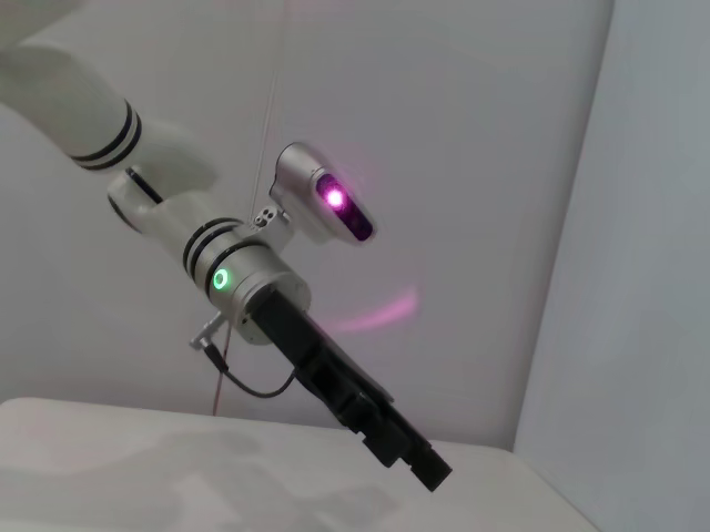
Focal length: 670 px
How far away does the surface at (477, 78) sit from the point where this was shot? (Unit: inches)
Approximately 31.0 inches.

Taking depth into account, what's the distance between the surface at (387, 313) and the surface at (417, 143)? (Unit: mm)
Roughly 207 millimetres.

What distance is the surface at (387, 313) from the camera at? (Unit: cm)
82.1 centimetres, roughly.

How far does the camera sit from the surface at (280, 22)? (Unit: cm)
It's 72.7 centimetres away.

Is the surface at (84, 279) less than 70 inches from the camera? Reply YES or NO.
YES

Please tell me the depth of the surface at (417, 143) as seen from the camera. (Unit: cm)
78.7 centimetres from the camera.

